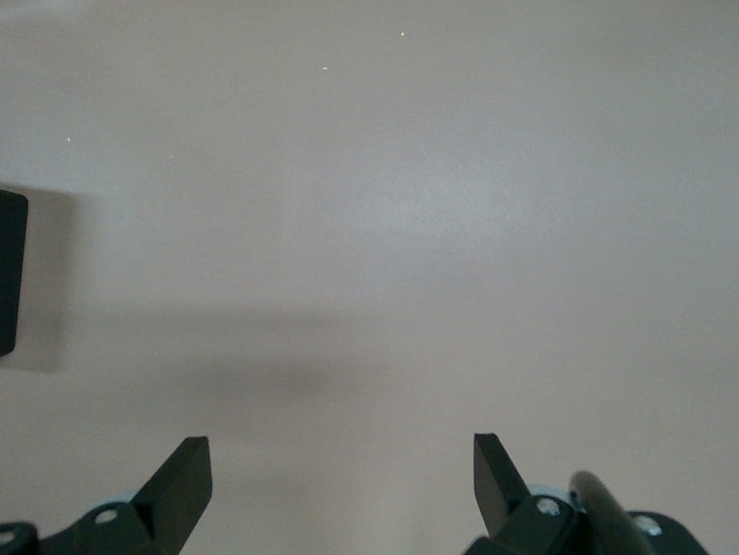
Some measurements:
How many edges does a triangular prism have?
Nine edges

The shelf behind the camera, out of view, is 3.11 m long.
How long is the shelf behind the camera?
The shelf is 3.11 m long.

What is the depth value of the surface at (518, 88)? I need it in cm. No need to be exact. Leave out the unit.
61

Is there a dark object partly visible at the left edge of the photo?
Yes, part of a dark object shows at the left edge.

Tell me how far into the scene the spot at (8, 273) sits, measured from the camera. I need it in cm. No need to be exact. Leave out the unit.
59

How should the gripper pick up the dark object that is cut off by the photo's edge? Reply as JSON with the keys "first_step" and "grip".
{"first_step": "Move the camera left until the whole object is in view", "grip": "Close the fingers gently on opposite sides once its shape is clear"}

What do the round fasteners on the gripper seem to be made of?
They seem to be made of shiny metal.

